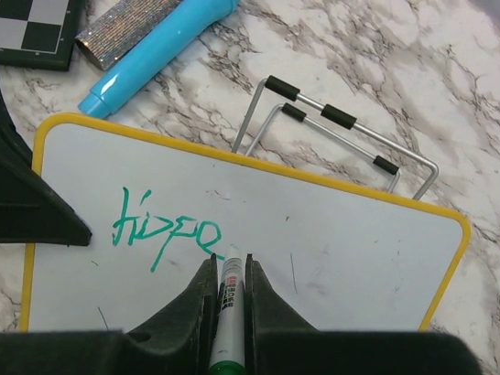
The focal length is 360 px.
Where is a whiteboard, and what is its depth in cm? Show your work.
Position in the image: (361, 258)
Endpoints: (89, 225), (460, 254)
Size in the image = √((460 − 89)² + (254 − 225)²) = 372 px
True size ≈ 26.0 cm
Distance = focal length × true size / size in the image = 360 × 26.0 / 372 = 25.2 cm
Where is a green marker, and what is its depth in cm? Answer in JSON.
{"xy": [226, 372], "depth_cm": 8.1}
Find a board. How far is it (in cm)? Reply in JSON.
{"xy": [15, 32], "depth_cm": 37.1}
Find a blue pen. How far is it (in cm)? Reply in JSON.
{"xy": [182, 26], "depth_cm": 37.7}
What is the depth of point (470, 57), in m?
0.44
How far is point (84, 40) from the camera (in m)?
0.36
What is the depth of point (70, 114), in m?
0.21
